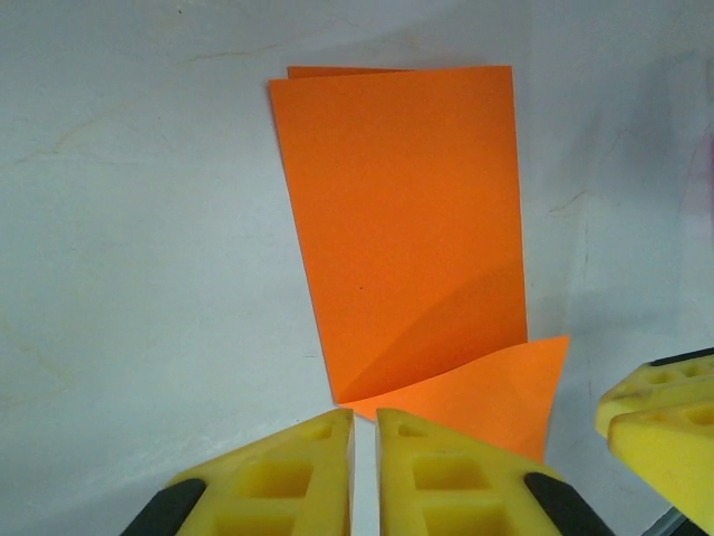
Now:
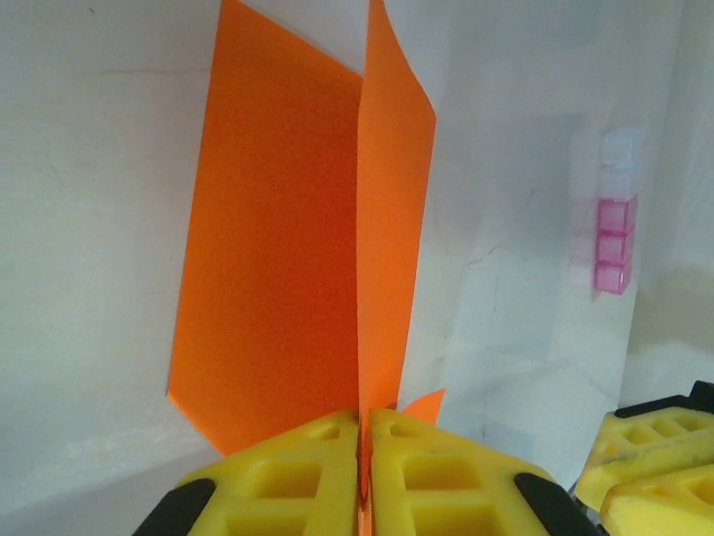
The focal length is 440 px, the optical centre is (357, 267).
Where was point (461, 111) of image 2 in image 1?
[521, 54]
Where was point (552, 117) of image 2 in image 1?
[637, 50]
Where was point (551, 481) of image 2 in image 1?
on the gripper
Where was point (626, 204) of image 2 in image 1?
out of view
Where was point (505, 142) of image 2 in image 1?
[579, 82]
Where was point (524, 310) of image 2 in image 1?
[626, 262]
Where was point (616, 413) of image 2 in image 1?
moved
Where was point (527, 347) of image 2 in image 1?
[634, 303]
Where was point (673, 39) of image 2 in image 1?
out of view
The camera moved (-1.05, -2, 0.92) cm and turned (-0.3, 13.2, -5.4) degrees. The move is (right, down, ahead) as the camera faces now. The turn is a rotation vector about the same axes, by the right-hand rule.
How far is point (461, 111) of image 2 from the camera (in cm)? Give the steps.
Match in image 1: (521, 54)
Lens distortion: small
With the camera's turn undone = (521, 54) rotated by (0.3, -13.2, 5.4) degrees = (431, 75)
Disparity in y = 75 - 111 = -36 px
Pixels from centre = 75 - 267 = -192 px
Depth = (focal length * move down - pixels from centre * move ahead) / disparity = (440 * (-2) - (-192) * 0.92) / (-36) = (-880 - (-176.64)) / (-36) = -703.36 / (-36) = 19.5 cm
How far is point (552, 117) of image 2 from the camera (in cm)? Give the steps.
Match in image 1: (637, 50)
Lens distortion: small
With the camera's turn undone = (637, 50) rotated by (0.3, -13.2, 5.4) degrees = (528, 91)
Disparity in y = 91 - 117 = -26 px
Pixels from centre = 91 - 267 = -176 px
Depth = (focal length * move down - pixels from centre * move ahead) / disparity = (440 * (-2) - (-176) * 0.92) / (-26) = (-880 - (-161.92)) / (-26) = -718.08 / (-26) = 27.6 cm
